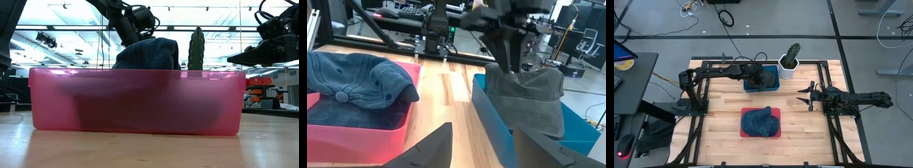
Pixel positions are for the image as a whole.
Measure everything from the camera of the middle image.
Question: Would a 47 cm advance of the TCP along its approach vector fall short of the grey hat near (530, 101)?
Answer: Nope

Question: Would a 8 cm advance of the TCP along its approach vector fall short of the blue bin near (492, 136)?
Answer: Yep

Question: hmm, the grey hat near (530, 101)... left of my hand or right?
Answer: Right

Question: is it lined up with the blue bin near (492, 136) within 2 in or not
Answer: Nope

